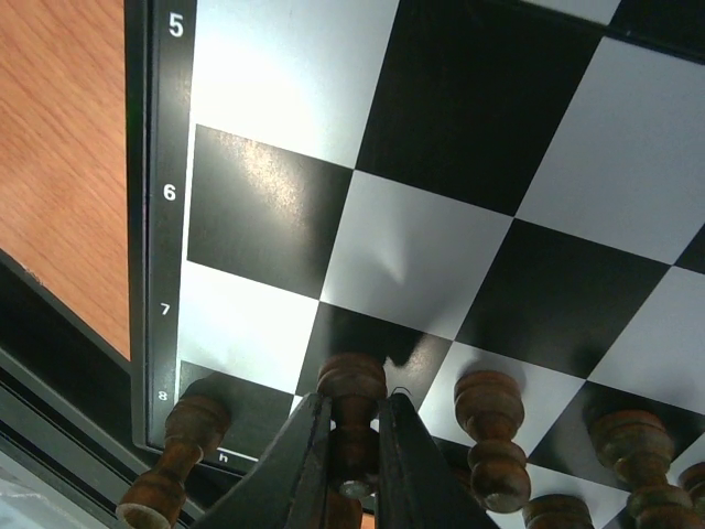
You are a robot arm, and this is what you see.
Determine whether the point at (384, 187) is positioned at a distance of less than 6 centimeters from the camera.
No.
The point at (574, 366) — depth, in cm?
9.5 centimeters.
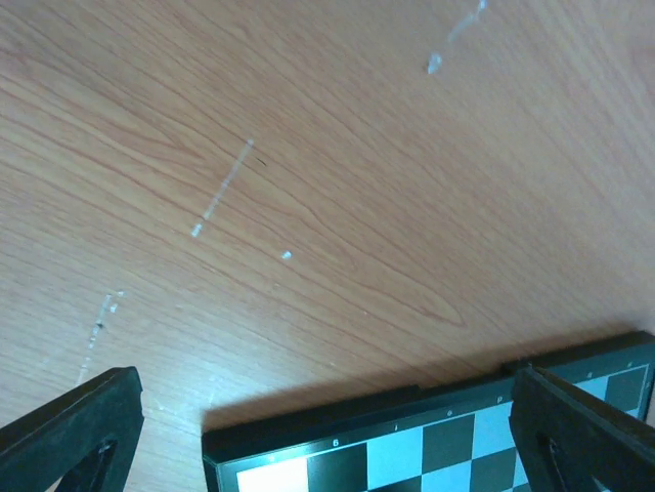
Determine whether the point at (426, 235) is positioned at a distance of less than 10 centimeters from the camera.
No.
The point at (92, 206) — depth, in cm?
15.3 centimeters.
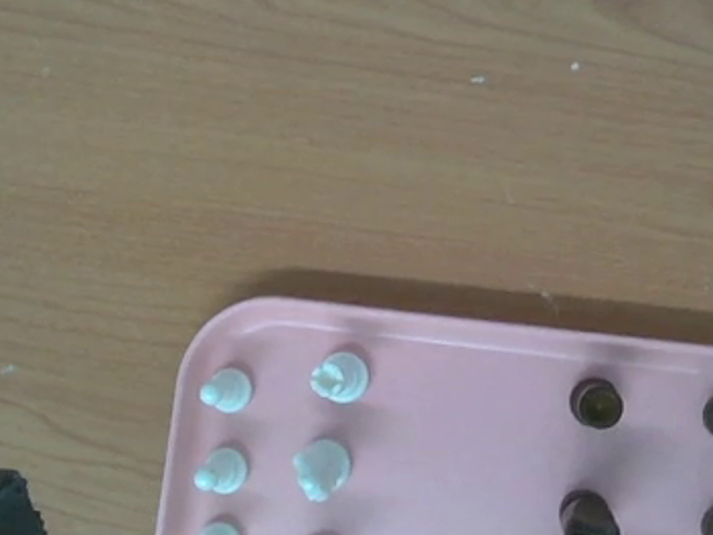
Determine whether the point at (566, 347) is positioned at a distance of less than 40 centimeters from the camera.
Yes.
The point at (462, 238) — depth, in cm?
28.5 centimeters.
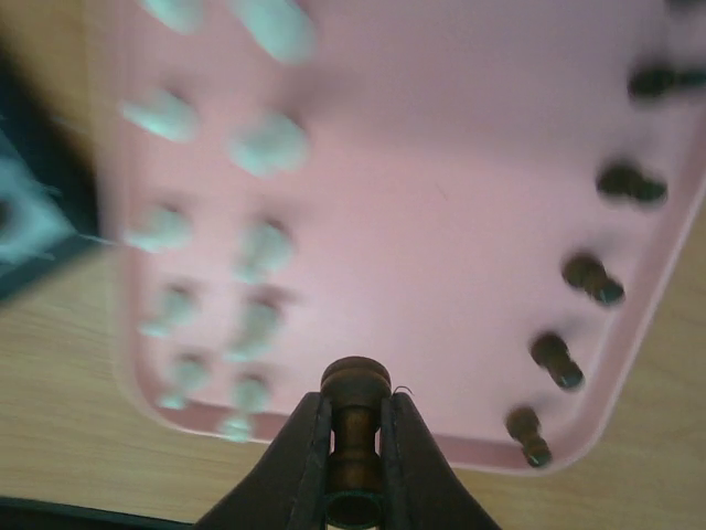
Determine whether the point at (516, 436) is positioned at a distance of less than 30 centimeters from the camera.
Yes.
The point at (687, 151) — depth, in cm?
16.6 centimeters.
